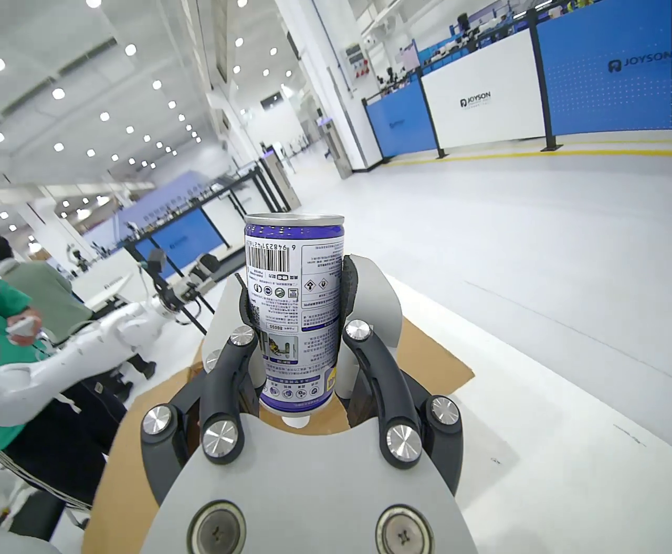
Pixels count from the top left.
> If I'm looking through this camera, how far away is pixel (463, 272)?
around 149 cm
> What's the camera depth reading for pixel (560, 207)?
around 148 cm
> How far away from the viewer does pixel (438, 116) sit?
around 307 cm
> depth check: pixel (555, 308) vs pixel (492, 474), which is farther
pixel (555, 308)
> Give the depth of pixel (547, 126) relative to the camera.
around 205 cm
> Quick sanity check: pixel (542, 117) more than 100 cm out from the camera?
yep
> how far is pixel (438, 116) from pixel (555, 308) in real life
around 303 cm
